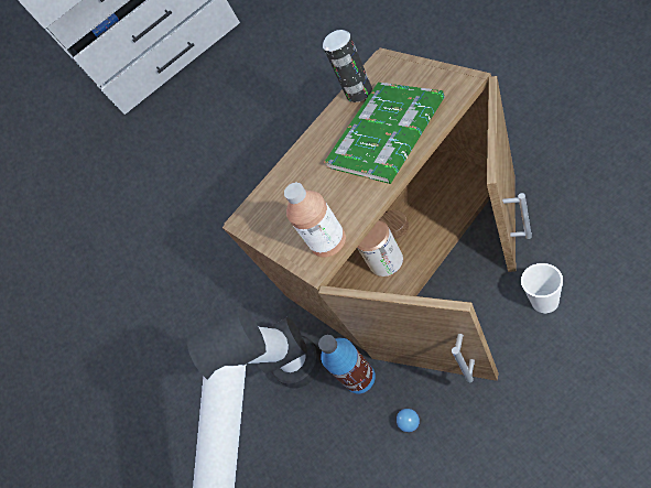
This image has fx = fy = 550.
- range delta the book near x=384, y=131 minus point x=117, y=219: -25.7 inches.
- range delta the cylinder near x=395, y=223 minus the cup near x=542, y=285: 6.9 inches.
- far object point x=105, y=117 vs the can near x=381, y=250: Point x=105, y=117.
